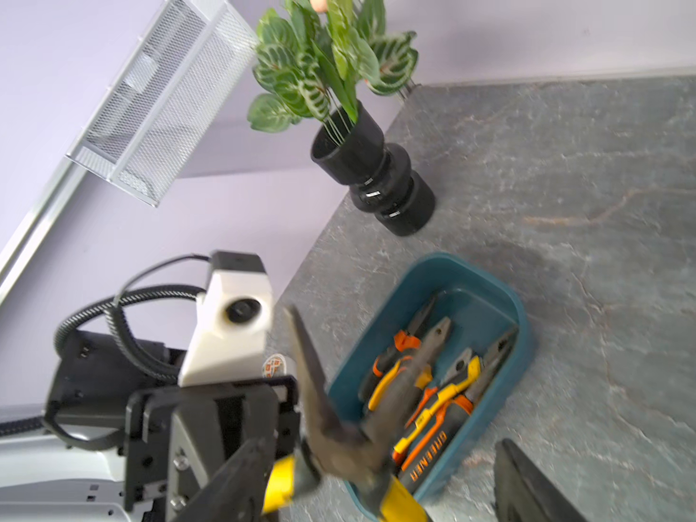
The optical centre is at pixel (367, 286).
Operator: quick one: x, y, z of the black vase from the camera in metres? axes x right, y down, z forward.
Robot: (-0.009, -0.137, 0.412)
